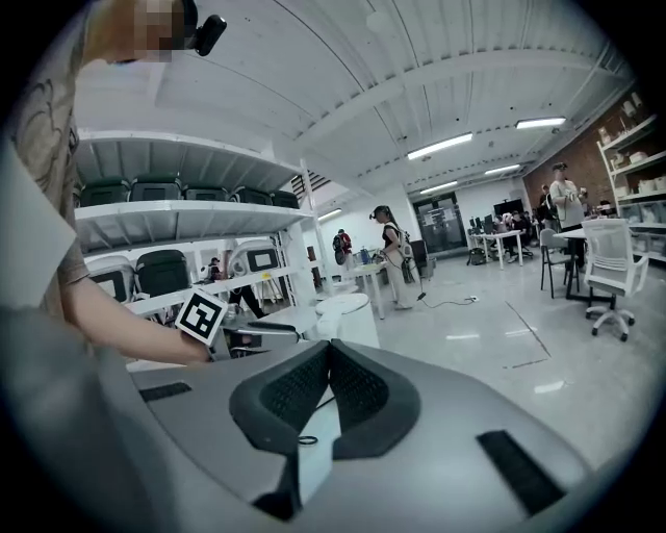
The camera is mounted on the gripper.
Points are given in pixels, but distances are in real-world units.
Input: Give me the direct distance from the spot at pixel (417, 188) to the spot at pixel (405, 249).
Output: 385 cm
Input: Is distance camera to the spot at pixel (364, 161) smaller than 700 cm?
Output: Yes
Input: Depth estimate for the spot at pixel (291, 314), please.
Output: 138 cm
